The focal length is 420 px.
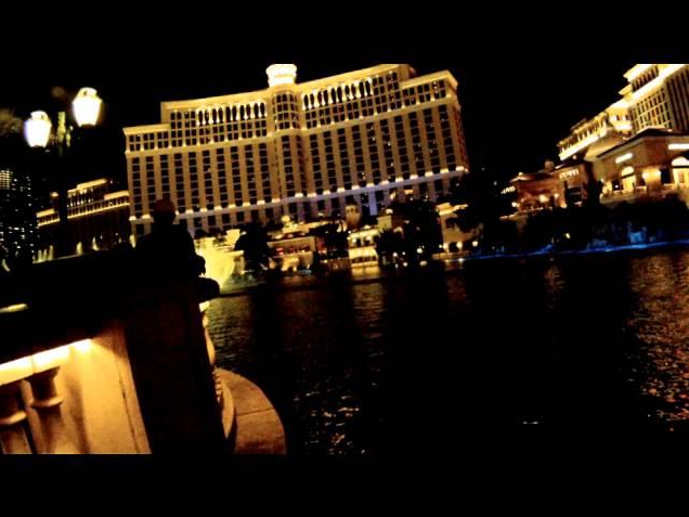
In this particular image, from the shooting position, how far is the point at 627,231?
30150 mm

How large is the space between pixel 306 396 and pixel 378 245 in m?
54.7

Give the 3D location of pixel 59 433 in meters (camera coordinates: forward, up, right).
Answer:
(3.09, -1.30, -2.12)

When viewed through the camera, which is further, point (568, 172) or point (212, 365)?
point (568, 172)

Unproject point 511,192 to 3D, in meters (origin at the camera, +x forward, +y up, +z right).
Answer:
(44.02, 6.99, 17.72)

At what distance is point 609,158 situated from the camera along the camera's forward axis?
46.2 metres

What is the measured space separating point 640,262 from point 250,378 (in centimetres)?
1811

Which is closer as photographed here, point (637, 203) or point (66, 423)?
point (66, 423)

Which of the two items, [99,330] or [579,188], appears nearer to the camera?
[99,330]

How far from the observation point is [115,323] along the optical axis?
10.8 feet

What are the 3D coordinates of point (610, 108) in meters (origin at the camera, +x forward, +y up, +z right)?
(64.11, 23.05, 41.00)

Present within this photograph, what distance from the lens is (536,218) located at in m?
37.3

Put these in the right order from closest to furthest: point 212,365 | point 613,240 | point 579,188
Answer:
1. point 212,365
2. point 613,240
3. point 579,188

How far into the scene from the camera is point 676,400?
15.3 feet

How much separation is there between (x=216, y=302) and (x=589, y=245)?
28669 millimetres

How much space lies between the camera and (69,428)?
3427 millimetres

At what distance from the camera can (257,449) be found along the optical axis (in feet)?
13.1

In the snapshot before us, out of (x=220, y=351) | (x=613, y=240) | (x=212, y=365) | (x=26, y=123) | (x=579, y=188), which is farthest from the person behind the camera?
(x=579, y=188)

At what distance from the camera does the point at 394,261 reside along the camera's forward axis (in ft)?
196

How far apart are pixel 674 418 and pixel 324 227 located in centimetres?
7645

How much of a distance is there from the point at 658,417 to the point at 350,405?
11.7 ft

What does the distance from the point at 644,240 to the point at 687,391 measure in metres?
29.5

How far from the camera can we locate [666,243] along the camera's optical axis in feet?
85.8
